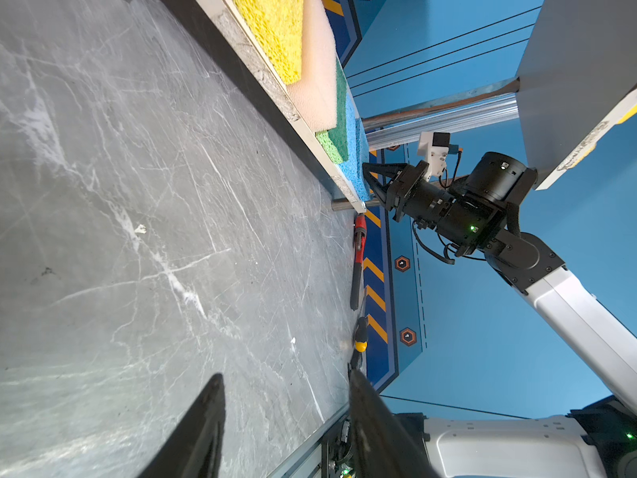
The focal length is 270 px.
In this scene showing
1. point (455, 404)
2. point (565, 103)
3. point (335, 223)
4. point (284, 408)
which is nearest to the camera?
point (284, 408)

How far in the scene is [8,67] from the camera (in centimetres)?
10.4

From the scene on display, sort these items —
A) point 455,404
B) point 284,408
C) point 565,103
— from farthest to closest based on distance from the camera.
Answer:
point 455,404, point 565,103, point 284,408

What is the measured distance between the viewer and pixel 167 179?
7.04 inches

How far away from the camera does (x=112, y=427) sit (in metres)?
0.137

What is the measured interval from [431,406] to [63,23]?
2.934 feet

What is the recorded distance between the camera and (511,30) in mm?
646

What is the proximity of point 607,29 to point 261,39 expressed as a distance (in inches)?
13.96

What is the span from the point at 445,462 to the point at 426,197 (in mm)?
365

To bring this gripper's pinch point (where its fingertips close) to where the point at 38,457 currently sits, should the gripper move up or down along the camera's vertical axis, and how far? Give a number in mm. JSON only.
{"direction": "down", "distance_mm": 43}

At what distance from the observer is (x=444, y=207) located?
1.397 ft

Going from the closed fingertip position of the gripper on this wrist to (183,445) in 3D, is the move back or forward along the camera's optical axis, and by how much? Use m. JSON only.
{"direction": "back", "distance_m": 0.035}

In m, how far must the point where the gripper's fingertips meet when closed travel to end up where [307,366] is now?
0.308

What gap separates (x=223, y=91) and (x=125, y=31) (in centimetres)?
9.4

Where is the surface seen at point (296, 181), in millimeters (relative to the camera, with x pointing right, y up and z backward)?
(-34, 79, -387)

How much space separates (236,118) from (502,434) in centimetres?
51.5

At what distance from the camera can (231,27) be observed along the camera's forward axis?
0.169 meters

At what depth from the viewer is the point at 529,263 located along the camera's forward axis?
1.224ft

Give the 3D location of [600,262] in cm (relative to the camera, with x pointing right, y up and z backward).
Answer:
(64.9, -5.0, -70.2)

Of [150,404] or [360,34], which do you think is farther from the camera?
[360,34]

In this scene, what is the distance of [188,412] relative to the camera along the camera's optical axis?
7.1cm

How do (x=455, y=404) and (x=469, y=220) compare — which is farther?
(x=455, y=404)

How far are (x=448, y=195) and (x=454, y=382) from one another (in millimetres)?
525

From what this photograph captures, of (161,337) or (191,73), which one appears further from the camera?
(191,73)

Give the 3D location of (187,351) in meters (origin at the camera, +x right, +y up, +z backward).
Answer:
(-0.096, -0.076, -0.187)

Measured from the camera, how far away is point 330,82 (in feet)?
0.873

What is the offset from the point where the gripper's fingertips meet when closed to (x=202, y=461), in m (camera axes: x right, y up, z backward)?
(-0.018, -0.002, 0.031)
